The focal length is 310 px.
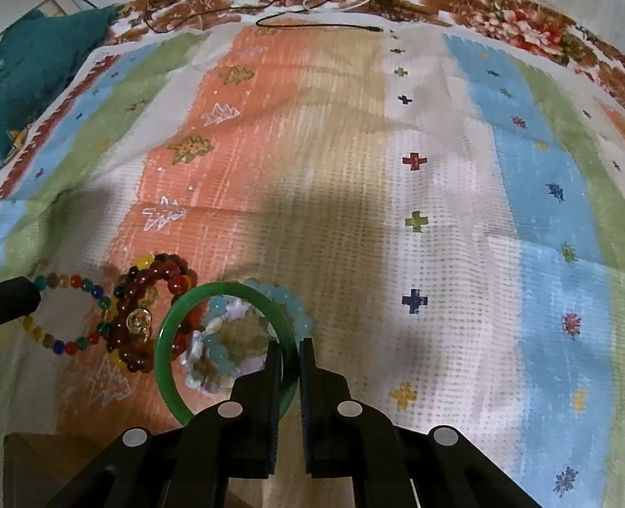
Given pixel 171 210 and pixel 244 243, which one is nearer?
pixel 244 243

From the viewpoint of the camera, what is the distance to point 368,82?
0.30m

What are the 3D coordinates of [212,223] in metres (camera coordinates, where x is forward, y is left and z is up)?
(0.215, 0.072, 0.023)

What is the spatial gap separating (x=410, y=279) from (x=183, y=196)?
187 millimetres

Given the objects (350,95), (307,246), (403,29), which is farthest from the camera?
(403,29)

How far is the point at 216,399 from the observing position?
0.16 metres

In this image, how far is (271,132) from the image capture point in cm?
25.6

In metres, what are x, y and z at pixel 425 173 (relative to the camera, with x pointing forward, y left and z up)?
(0.225, -0.089, 0.064)

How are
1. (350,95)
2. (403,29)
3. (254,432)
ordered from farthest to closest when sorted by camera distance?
(403,29)
(350,95)
(254,432)

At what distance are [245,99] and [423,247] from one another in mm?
235

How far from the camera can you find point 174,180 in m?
0.24

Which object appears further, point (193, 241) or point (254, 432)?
point (193, 241)

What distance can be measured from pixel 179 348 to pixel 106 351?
6.3 cm

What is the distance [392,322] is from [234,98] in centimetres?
27.3

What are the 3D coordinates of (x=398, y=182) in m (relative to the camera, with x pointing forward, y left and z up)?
(0.225, -0.066, 0.056)

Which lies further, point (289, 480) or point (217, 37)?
point (217, 37)

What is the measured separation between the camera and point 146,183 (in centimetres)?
23.8

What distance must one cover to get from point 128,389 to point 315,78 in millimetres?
345

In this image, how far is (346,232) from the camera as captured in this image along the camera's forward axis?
20.7 centimetres

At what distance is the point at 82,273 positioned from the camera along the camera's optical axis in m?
0.20

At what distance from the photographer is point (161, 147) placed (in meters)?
0.25

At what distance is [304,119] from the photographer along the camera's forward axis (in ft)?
0.86

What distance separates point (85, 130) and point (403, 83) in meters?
0.41
